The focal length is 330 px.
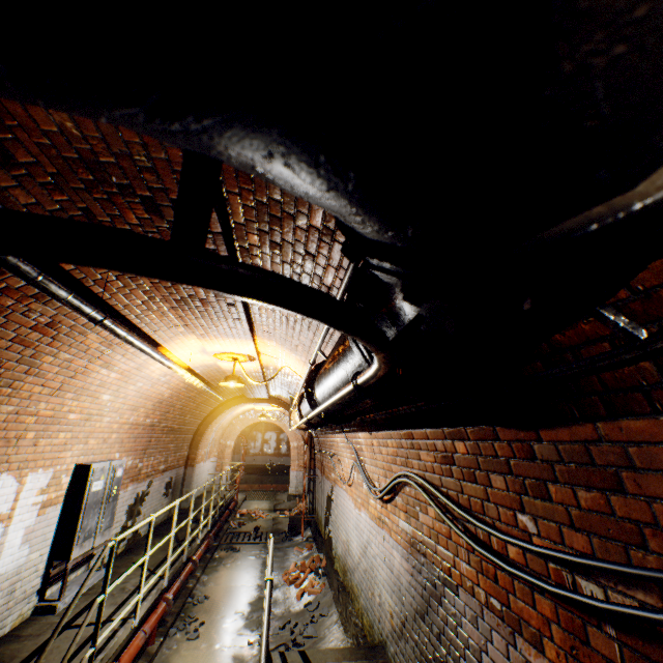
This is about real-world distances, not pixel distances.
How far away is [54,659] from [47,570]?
153 centimetres

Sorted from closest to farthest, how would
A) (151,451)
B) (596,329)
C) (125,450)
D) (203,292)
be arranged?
1. (596,329)
2. (203,292)
3. (125,450)
4. (151,451)

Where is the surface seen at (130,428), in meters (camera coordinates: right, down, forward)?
(-4.03, 1.94, 6.63)

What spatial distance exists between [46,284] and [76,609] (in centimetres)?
521

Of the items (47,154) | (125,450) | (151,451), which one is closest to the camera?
(47,154)

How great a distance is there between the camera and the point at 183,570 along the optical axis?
7.30 metres

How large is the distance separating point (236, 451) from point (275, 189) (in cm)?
3284

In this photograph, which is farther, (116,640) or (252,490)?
(252,490)

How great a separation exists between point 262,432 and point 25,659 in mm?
29367

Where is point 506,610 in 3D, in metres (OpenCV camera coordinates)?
(1.01, 1.62, 1.92)

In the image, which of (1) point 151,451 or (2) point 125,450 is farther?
(1) point 151,451

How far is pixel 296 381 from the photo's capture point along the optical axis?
7328mm

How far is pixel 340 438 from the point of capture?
6.77m

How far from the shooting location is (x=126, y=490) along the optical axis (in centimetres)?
710

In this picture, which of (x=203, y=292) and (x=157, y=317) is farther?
(x=157, y=317)

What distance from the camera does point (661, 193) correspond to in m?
0.27

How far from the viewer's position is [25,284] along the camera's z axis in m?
2.71

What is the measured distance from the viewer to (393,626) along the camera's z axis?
3713mm

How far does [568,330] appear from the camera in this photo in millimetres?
1241

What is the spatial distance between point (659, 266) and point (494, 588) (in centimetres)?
208

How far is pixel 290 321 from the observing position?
13.0 feet

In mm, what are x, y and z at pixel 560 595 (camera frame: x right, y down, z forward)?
(995, 1143, 1438)

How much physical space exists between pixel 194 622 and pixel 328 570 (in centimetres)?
282
